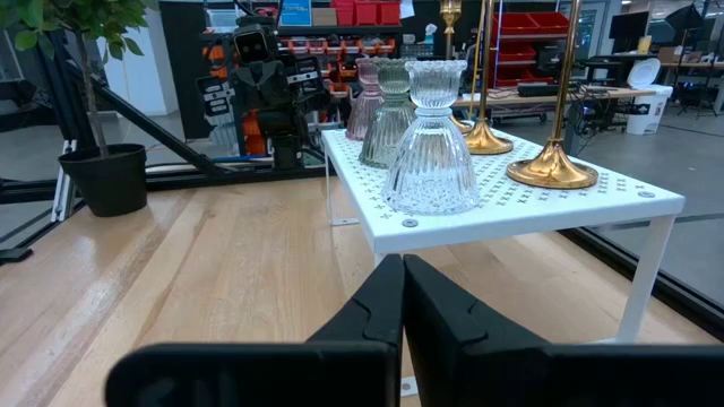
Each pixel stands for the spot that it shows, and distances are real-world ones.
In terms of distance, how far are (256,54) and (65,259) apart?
38.1 centimetres

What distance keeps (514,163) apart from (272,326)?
26.2 centimetres

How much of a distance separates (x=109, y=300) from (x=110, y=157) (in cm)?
26.9

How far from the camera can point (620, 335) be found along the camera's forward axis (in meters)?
0.302

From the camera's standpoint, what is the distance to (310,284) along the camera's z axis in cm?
40.1

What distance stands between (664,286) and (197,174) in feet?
2.448

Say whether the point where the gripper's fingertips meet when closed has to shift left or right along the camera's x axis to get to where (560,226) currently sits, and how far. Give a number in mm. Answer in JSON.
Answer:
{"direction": "right", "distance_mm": 115}

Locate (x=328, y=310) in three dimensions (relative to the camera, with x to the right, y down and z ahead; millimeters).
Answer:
(-35, 103, 359)

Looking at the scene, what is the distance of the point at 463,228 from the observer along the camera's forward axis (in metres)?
0.218

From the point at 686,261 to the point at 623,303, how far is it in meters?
2.141

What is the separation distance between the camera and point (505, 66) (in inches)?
188.66

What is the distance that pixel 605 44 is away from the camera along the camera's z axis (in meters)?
4.584

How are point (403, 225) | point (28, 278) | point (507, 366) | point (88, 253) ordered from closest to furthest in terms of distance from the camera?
point (507, 366) < point (403, 225) < point (28, 278) < point (88, 253)

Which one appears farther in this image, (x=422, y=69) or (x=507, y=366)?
(x=422, y=69)

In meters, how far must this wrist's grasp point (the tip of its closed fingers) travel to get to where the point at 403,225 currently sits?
0.112

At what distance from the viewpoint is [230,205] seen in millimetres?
625

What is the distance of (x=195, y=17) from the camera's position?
386.5cm

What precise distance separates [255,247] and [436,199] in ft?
1.053

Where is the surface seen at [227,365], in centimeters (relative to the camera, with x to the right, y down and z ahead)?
(-1.3, 1.5, 3.5)

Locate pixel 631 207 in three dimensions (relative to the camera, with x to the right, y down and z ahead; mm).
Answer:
(177, 1, 239)

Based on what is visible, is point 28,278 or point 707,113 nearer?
point 28,278

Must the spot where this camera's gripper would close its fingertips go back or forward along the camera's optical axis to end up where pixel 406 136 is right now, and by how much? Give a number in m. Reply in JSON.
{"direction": "forward", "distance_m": 0.137}

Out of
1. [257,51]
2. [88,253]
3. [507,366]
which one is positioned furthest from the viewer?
[257,51]

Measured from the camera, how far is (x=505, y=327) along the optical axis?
0.206 ft

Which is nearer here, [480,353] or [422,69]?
[480,353]

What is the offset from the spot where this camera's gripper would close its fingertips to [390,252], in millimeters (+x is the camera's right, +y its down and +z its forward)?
(5, 9, 104)

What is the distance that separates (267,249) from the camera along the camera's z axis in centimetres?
47.7
